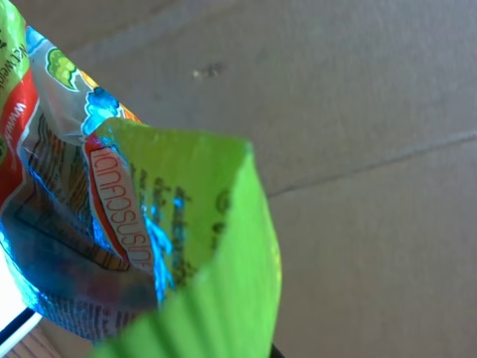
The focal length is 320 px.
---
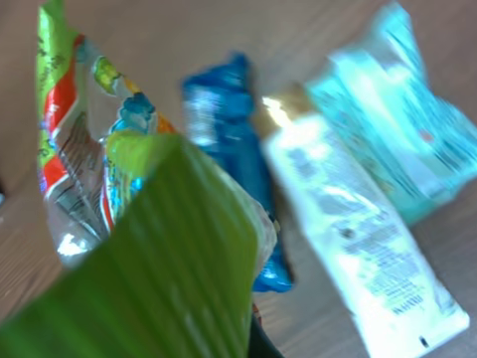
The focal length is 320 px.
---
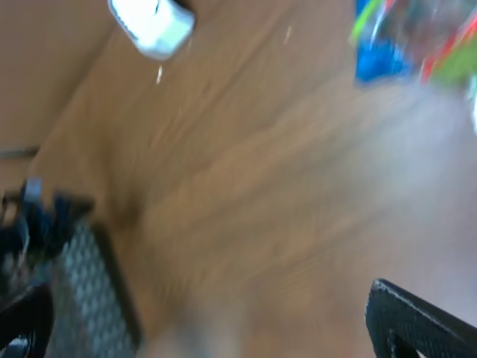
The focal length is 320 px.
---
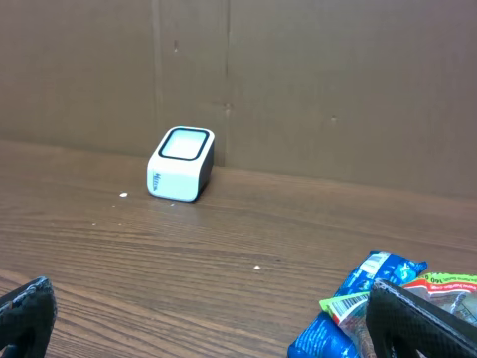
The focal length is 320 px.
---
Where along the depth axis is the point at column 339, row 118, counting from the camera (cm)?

about 57.6 cm

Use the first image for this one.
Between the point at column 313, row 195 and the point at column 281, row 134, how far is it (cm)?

about 5.0 cm

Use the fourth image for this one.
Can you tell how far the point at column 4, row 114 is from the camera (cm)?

about 73.9 cm

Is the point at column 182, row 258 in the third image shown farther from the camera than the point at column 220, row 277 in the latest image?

yes

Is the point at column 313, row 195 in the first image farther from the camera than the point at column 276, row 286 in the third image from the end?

no

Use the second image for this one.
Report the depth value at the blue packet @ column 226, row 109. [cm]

about 25.6 cm

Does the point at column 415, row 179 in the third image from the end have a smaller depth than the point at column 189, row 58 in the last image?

yes

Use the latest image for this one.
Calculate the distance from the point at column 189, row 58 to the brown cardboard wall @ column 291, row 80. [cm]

about 19.0 cm

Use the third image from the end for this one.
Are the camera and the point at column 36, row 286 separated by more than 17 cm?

yes

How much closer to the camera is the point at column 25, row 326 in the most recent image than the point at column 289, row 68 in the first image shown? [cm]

12.6 cm

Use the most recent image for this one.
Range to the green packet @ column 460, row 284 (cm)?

about 28.1 cm

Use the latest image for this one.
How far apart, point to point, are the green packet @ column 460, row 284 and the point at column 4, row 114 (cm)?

about 91.9 cm

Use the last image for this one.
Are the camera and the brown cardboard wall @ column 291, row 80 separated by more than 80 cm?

no

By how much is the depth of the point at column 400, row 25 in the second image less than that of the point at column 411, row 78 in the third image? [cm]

11.9 cm

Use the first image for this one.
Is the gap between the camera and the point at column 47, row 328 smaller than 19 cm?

no

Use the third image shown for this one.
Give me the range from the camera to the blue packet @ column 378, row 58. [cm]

about 35.9 cm

